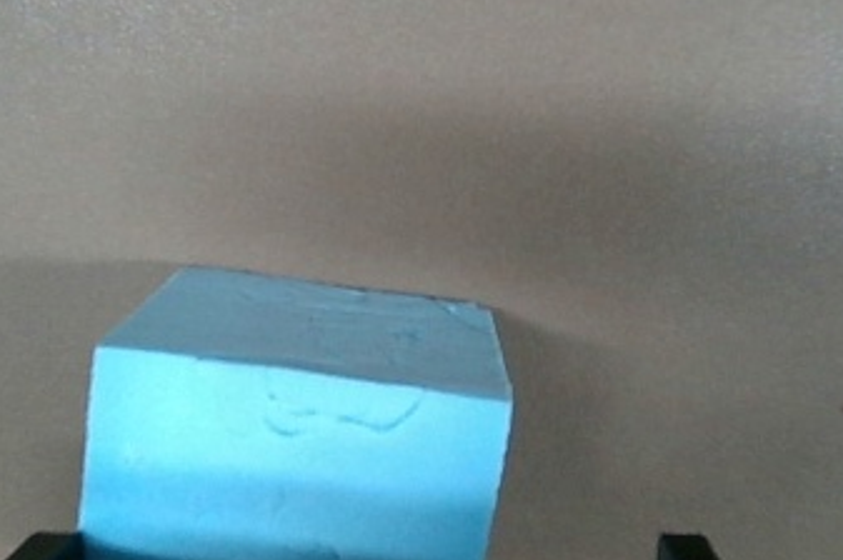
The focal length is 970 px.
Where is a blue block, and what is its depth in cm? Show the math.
Location: (301, 438)
Edges: (82, 484), (487, 536)
Span in pixels = sqrt((487 - 82)^2 + (536 - 484)^2) = 408 px
Physical span: about 6.0 cm
Depth = focal length * physical span / span in pixels = 970 * 6.0 / 408 = 14.3 cm
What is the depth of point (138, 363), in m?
0.137
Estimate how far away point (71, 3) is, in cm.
18.4
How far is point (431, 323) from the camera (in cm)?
17.8
